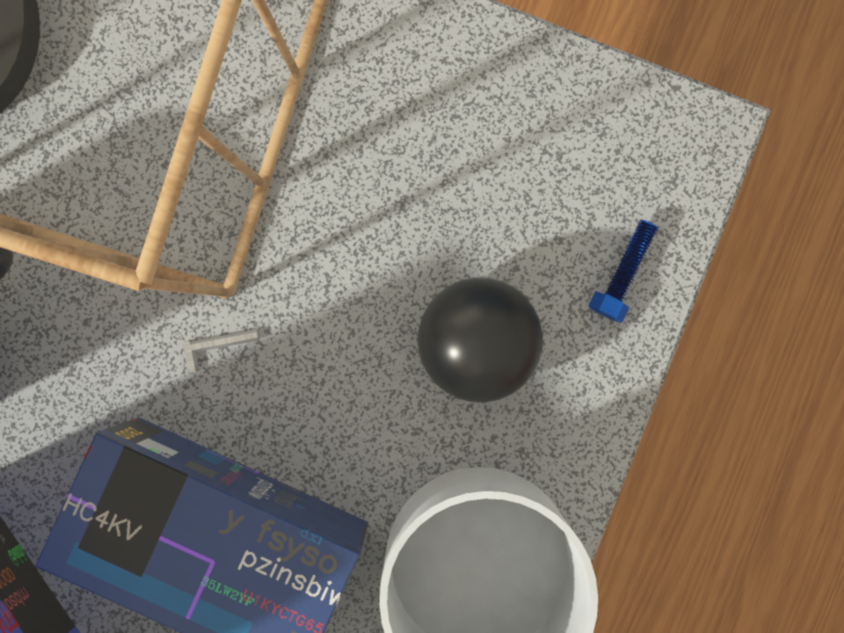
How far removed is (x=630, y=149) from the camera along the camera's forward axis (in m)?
0.586

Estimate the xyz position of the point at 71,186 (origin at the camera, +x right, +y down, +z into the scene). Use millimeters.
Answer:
(-167, -62, 586)

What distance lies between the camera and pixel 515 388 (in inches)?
21.52

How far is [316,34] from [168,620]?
27.4cm

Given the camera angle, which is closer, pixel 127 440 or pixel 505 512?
pixel 127 440

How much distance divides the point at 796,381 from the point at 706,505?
0.585ft

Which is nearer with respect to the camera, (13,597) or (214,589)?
(214,589)

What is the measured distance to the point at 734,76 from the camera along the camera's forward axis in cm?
144.3

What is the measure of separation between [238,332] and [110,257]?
0.247 ft

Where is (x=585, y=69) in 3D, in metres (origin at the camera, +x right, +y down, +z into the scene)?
(0.078, -0.117, 0.586)

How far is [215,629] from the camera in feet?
1.662

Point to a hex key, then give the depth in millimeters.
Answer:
(214, 345), 581 millimeters

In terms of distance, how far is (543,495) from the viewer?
0.562 m

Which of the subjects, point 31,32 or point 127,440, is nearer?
point 127,440

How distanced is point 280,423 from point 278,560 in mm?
94

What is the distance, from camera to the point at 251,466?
586mm

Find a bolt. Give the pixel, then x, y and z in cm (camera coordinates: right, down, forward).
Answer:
(624, 274), at (9.4, -1.9, 57.4)

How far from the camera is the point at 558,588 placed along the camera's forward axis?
58.2 cm

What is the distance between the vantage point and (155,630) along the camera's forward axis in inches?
23.06
